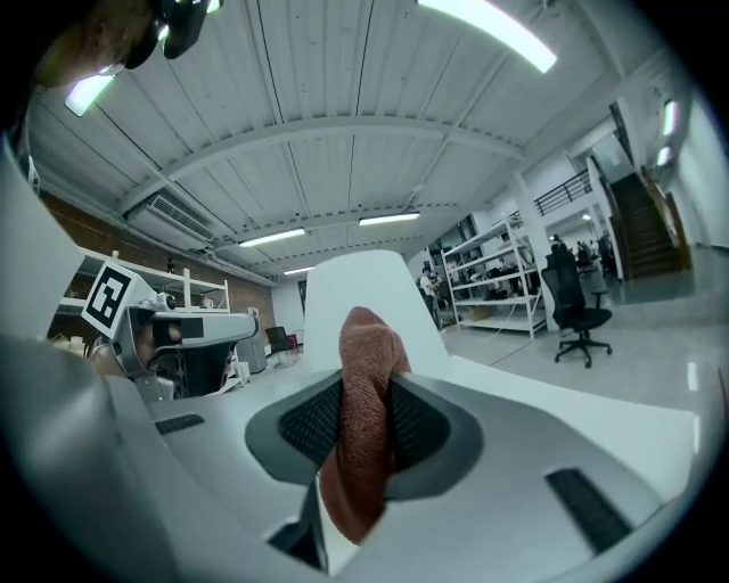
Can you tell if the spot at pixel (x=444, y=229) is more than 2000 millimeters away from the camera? Yes
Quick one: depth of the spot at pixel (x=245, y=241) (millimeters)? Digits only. 2605
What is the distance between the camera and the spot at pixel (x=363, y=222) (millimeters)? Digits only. 2992
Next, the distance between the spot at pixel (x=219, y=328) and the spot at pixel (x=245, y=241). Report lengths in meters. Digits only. 3.287
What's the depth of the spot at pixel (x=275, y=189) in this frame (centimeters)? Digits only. 216.1
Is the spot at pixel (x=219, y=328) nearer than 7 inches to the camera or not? Yes
